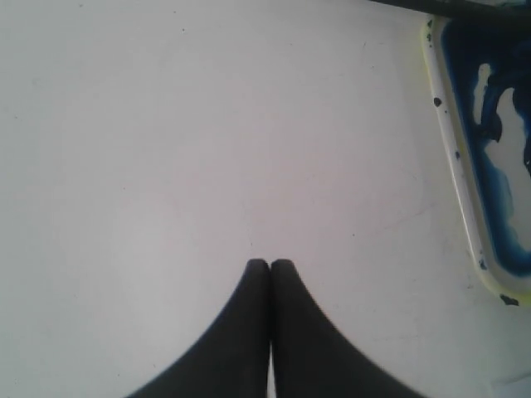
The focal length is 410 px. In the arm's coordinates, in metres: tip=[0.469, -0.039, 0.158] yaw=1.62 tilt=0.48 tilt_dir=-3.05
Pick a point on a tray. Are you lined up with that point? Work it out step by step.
Tray: pixel (465, 208)
Going straight down, the gripper lands at: (272, 256)
Offset right in the picture ≈ 0.117 m
Offset up in the picture ≈ 0.030 m
Picture right, in the arm's axes = (cos(yaw), sin(yaw)) = (cos(1.62), sin(1.62)) = (-0.049, 0.999)
Picture up, in the arm's axes = (-sin(yaw), cos(yaw)) = (-0.999, -0.049)
Move = offset right × picture right + offset up × picture up = 0.117 × (-0.049, 0.999) + 0.030 × (-0.999, -0.049) = (-0.036, 0.115) m
New position = tip + move = (0.469, -0.039) + (-0.036, 0.115) = (0.433, 0.076) m
Distance to move = √((-0.036)² + 0.115²) = 0.121 m
Lined up (within 0.02 m)? 0.121 ≥ 0.02, so no
